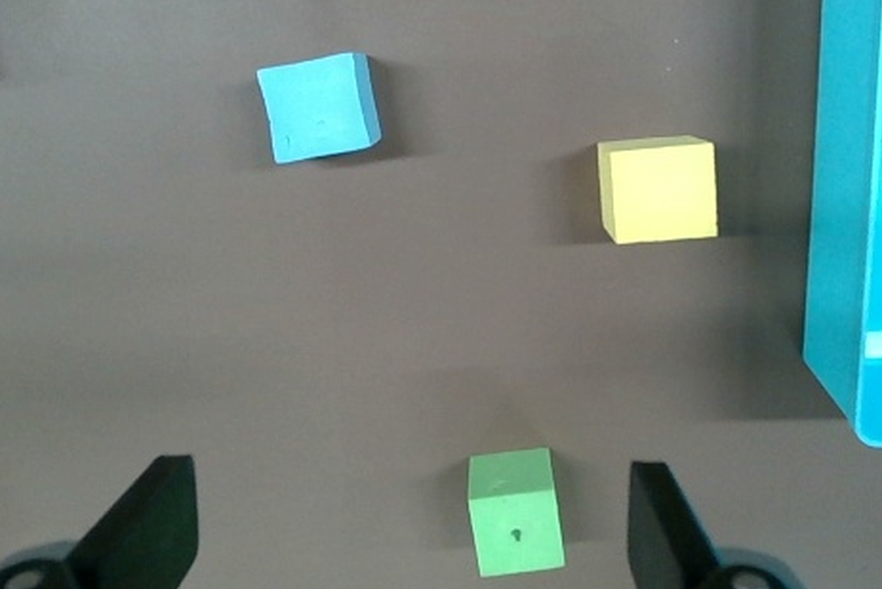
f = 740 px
<question>What width must the gripper clear to close on the resting block at (511, 490)?
A) 61 mm
B) 25 mm
C) 94 mm
D) 39 mm</question>
<answer>A</answer>
